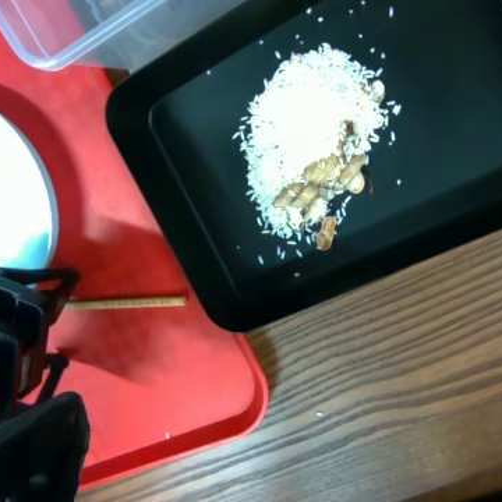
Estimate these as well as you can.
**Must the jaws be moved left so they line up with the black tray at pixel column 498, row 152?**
Nope

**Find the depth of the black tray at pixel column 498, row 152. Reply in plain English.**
In camera coordinates, the black tray at pixel column 498, row 152 has a depth of 29.1 centimetres.

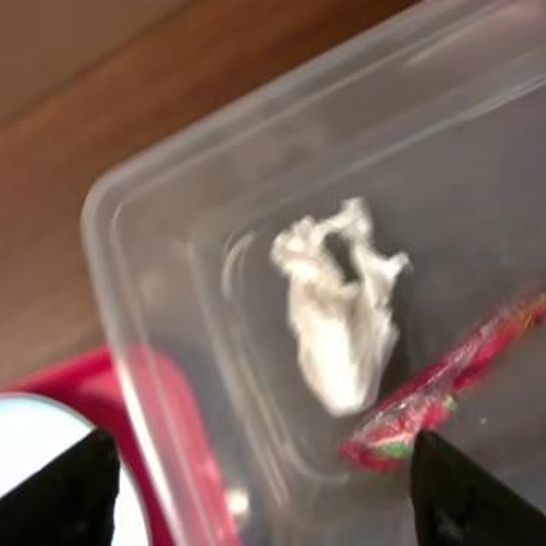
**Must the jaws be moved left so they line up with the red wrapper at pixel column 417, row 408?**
Nope

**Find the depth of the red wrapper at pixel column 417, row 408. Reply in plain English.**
In camera coordinates, the red wrapper at pixel column 417, row 408 has a depth of 23.5 centimetres.

